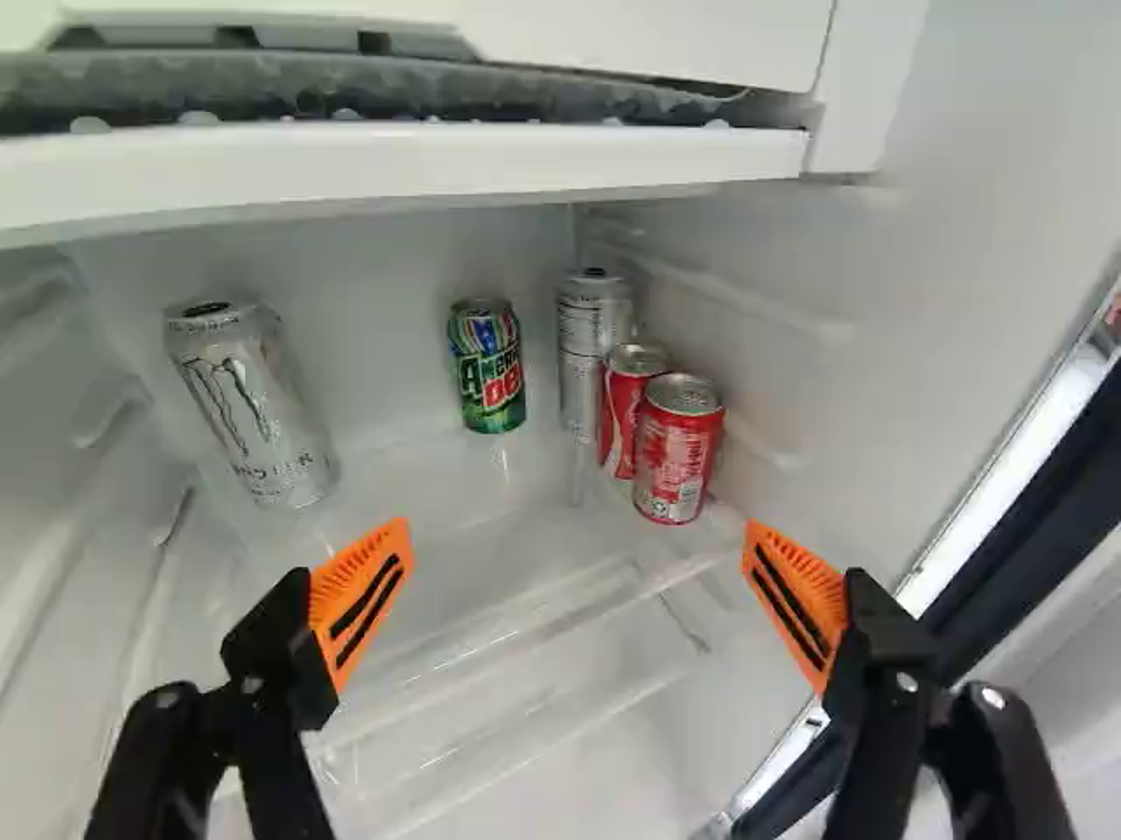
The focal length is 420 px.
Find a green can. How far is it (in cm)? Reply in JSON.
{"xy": [489, 368], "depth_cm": 36.9}
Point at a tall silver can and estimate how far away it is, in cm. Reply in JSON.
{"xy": [592, 350], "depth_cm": 34.6}
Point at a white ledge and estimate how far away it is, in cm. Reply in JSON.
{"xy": [405, 161], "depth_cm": 10.6}
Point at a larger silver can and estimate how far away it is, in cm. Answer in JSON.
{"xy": [254, 408], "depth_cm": 27.6}
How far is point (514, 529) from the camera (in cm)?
51.6
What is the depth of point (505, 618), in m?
0.447
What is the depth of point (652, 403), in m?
0.275
